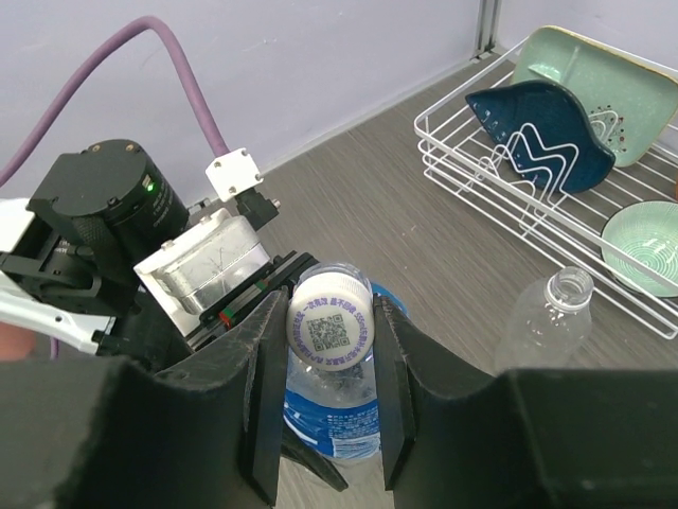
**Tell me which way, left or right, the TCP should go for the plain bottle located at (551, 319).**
right

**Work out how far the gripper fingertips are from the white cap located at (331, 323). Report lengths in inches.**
0.8 inches

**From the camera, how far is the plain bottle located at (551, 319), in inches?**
13.0 inches

